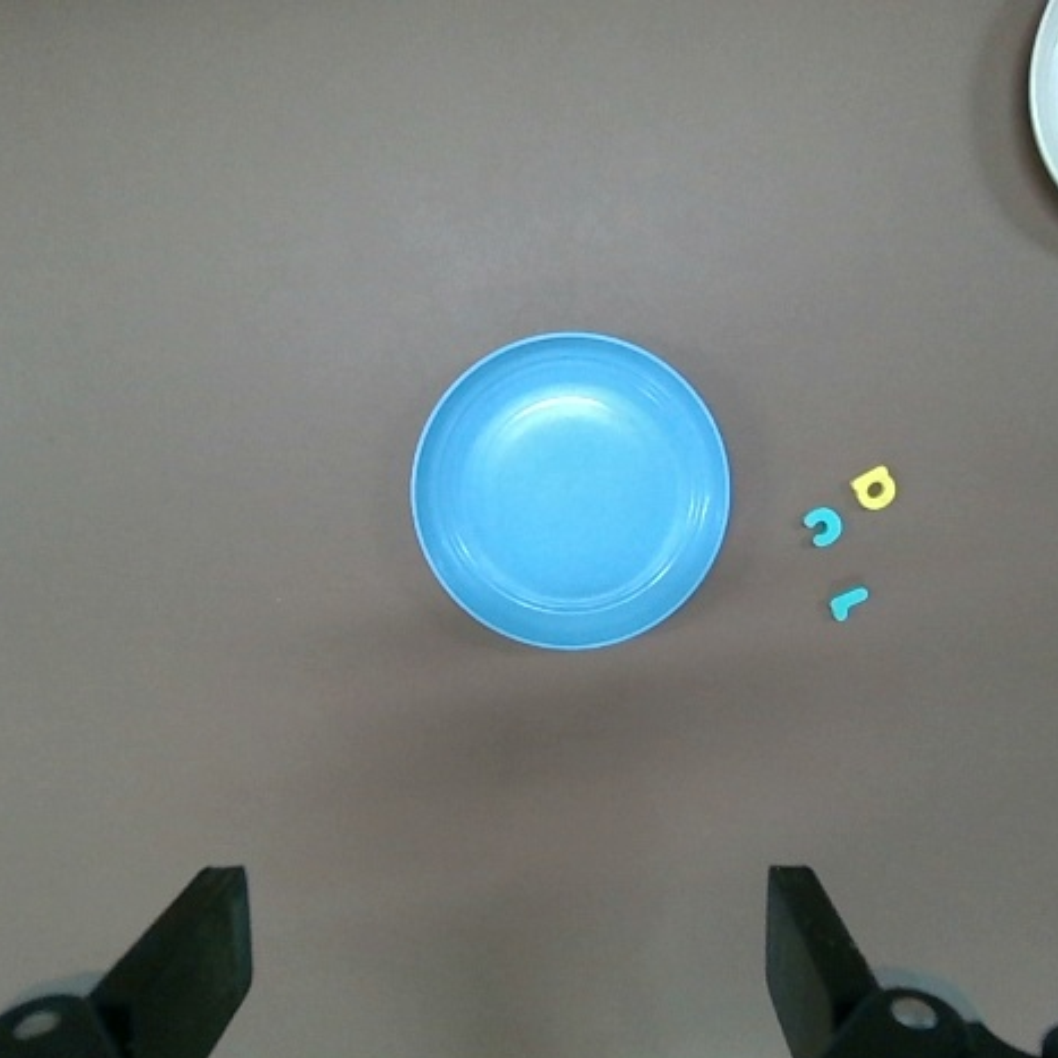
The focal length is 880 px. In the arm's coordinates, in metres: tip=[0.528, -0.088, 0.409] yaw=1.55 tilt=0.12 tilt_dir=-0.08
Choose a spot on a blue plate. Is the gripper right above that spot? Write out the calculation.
Blue plate: pixel (572, 476)
Going straight down, the gripper lands at: (554, 518)
Error right in the picture ≈ 0.011 m
Error up in the picture ≈ 0.026 m
Picture right, in the arm's axes = (cos(yaw), sin(yaw)) = (cos(1.55), sin(1.55)) = (0.021, 1.000)
Picture up, in the arm's axes = (-sin(yaw), cos(yaw)) = (-1.000, 0.021)
Move = error right × picture right + error up × picture up = 0.011 × (0.021, 1.000) + 0.026 × (-1.000, 0.021) = (-0.026, 0.012) m
Goal = tip + move = (0.528, -0.088) + (-0.026, 0.012) = (0.502, -0.076) m
Length of the move = √((-0.026)² + 0.012²) = 0.029 m
Lined up (within 0.02 m)? 0.029 ≥ 0.02, so no
